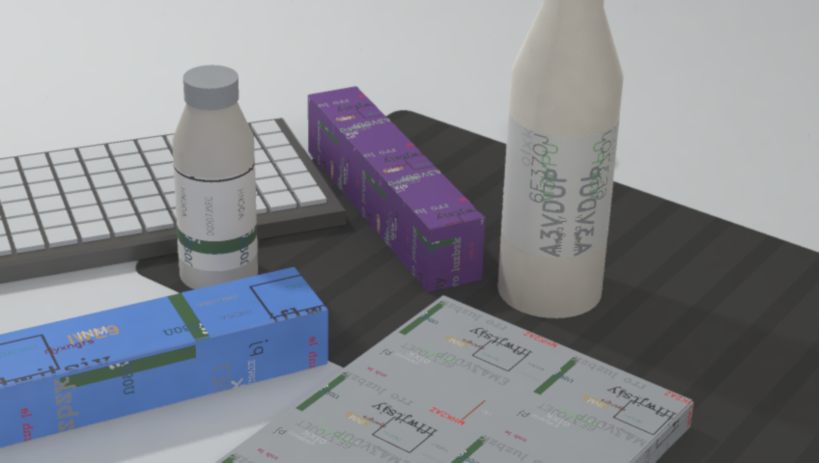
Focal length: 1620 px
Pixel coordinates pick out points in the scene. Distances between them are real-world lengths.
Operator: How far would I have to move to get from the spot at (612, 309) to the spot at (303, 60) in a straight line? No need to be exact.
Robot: 15 in
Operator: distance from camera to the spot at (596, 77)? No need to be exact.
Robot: 33 in
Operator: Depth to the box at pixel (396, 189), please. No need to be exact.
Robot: 37 in
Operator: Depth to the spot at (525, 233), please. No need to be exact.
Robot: 35 in
